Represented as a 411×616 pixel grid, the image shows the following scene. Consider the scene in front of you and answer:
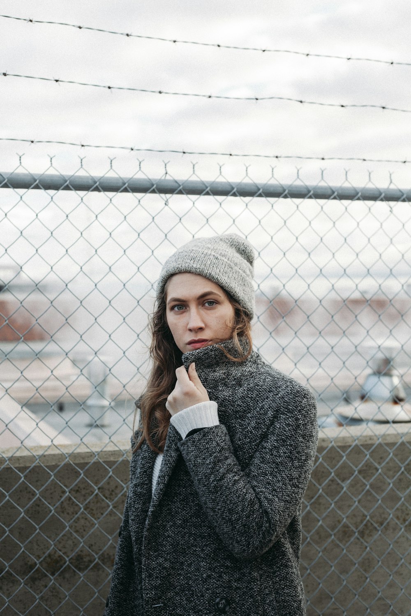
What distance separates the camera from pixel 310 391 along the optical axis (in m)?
1.47

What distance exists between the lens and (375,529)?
284 centimetres

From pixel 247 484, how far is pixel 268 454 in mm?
96

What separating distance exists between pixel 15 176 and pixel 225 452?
1.40m

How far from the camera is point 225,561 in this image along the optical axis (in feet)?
4.63

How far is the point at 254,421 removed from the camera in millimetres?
1430

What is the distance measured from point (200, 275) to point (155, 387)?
418mm

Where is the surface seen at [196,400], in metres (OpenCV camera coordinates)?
(-0.02, 0.24, 1.41)

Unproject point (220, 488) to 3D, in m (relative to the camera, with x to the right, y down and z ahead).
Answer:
(0.04, 0.44, 1.29)

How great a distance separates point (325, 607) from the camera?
276cm

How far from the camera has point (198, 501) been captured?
147 centimetres

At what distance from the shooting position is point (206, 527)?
1440mm

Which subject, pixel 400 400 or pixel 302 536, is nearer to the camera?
pixel 302 536

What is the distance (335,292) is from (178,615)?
1918 mm

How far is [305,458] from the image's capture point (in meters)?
1.36

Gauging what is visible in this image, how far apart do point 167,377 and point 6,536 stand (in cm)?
126

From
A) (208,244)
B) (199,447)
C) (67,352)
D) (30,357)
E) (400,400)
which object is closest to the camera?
(199,447)

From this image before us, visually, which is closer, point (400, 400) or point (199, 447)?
point (199, 447)

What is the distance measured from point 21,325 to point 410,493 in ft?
35.9

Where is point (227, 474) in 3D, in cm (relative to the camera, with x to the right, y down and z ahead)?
(5, 41, 130)

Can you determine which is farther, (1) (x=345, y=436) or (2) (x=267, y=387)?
(1) (x=345, y=436)

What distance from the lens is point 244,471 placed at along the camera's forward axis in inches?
54.9

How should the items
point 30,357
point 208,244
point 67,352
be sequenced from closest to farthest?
point 208,244, point 67,352, point 30,357
